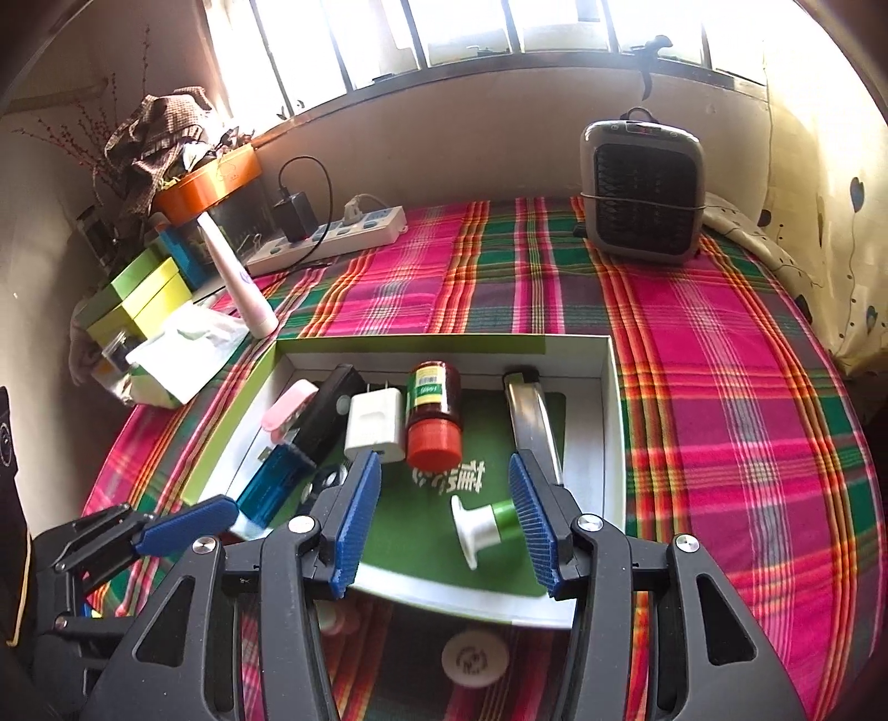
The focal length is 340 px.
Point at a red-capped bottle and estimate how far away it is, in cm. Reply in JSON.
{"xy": [433, 414], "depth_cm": 17.3}
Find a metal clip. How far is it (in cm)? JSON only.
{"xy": [528, 411], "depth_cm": 18.2}
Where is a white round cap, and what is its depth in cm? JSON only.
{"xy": [475, 658], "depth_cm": 10.0}
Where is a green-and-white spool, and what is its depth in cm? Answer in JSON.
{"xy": [483, 524], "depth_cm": 13.1}
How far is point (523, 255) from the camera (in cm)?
32.1
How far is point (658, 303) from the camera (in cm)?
23.6
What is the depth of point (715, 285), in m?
0.235
